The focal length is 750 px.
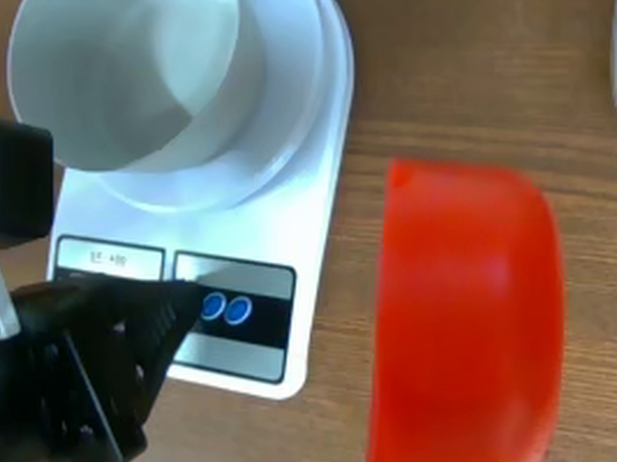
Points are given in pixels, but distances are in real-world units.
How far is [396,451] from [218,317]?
0.279 meters

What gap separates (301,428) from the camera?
1.176 feet

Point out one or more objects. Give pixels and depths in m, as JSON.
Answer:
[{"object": "orange plastic measuring scoop", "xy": [467, 326], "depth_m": 0.092}, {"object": "round white bowl", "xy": [137, 42], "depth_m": 0.389}]

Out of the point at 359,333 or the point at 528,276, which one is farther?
the point at 359,333

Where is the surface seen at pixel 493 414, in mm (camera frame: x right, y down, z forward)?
(23, 23, 92)

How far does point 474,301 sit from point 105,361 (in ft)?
0.671

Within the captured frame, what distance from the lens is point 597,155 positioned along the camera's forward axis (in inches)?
12.86

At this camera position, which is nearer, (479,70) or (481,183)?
(481,183)

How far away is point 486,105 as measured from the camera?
0.353 meters

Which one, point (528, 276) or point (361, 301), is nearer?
point (528, 276)

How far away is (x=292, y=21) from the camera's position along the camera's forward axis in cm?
36.0

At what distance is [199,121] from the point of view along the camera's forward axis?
31.8cm

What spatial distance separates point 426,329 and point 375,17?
1.045ft

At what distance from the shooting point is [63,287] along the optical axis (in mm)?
290

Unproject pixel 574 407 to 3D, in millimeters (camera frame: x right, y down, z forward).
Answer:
(114, 76, 309)

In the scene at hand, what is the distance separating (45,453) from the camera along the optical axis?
10.71 inches

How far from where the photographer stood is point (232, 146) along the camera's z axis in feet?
1.174

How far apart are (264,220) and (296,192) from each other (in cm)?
2.1
